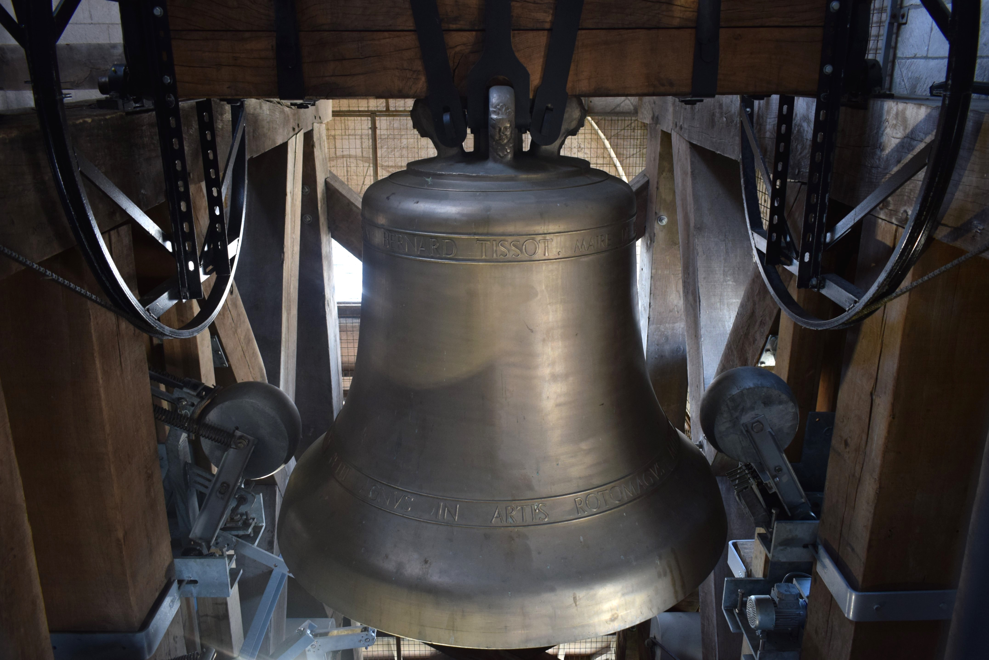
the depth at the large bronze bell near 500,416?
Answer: 3.05 meters
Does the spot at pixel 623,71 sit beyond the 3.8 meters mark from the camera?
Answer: nope
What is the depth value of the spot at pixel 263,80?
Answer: 3.08 meters
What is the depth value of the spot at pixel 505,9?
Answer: 2.85 meters
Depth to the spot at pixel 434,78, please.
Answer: 2.91 meters
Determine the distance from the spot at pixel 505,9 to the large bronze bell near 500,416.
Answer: 1.05 meters
